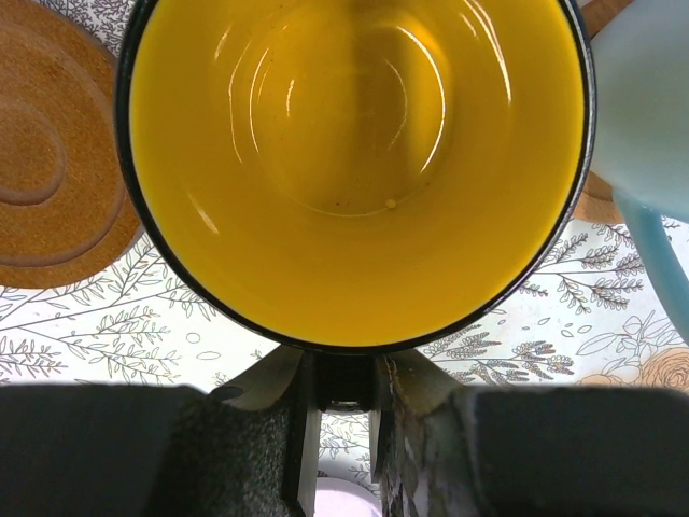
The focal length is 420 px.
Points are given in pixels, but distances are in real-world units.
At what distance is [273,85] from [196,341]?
0.394 ft

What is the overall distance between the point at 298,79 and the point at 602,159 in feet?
0.354

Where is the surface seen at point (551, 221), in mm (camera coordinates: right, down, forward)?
(39, -8, 81)

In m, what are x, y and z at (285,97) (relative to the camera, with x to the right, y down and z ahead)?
(-0.021, -0.056, 0.142)

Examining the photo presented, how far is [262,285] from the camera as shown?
98 mm

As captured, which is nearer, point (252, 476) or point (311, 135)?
point (252, 476)

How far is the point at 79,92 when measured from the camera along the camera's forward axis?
0.151m

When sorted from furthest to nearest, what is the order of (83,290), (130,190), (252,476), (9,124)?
(83,290) → (9,124) → (130,190) → (252,476)

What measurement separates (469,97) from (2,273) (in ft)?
0.627

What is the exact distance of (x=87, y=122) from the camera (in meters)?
0.155

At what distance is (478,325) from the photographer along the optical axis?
0.649 feet

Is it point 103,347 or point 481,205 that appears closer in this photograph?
point 481,205

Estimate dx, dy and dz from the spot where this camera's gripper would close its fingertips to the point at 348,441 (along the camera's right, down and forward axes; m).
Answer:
(0.001, 0.073, 0.067)

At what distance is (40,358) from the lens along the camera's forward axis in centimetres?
19.5

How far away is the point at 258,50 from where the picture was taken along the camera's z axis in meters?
0.129

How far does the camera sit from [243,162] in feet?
0.412

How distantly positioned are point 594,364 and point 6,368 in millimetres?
283

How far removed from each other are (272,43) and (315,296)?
0.283 feet

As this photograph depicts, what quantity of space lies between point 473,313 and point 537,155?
39 millimetres

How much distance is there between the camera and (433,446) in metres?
0.043

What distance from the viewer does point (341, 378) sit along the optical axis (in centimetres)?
10.8

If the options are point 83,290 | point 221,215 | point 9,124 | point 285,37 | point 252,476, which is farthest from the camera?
point 83,290

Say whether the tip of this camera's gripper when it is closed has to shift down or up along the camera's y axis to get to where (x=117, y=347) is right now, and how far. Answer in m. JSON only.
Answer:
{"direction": "down", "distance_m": 0.021}

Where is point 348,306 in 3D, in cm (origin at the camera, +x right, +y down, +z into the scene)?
(0.0, 1.0, 9.9)

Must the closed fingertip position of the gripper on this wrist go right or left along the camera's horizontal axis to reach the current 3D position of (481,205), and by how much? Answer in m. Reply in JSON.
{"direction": "right", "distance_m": 0.035}

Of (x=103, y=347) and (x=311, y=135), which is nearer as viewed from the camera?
(x=311, y=135)

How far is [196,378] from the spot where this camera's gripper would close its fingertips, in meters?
0.096
